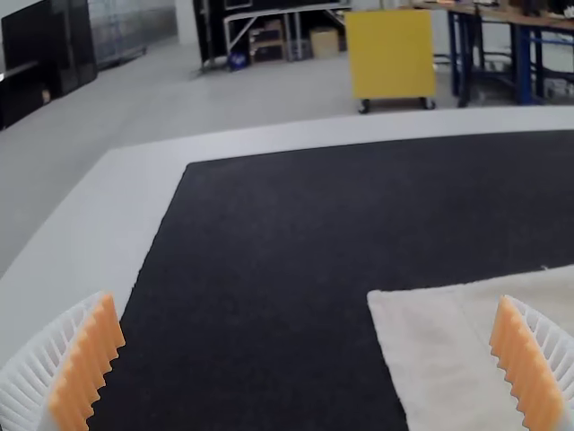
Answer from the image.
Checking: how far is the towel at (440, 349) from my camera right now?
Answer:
The camera is 38.9 centimetres from the towel at (440, 349).
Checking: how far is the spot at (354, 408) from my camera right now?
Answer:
The camera is 34.5 centimetres from the spot at (354, 408).
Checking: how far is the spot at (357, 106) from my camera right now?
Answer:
The camera is 414.0 centimetres from the spot at (357, 106).
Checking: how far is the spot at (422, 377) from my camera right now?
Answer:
The camera is 36.2 centimetres from the spot at (422, 377).
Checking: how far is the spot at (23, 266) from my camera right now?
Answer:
The camera is 59.2 centimetres from the spot at (23, 266).
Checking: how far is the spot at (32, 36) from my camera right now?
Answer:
The camera is 532.0 centimetres from the spot at (32, 36).
